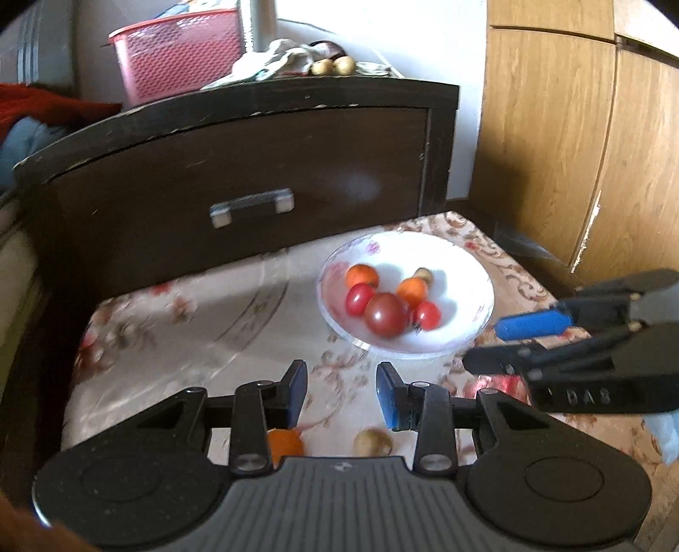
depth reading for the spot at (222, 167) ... 29.9 cm
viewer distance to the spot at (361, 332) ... 29.4 cm
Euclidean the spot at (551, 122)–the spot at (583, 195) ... 19.9 cm
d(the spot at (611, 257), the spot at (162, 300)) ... 86.3 cm
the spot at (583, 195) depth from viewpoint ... 55.7 cm
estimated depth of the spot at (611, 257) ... 52.5 cm
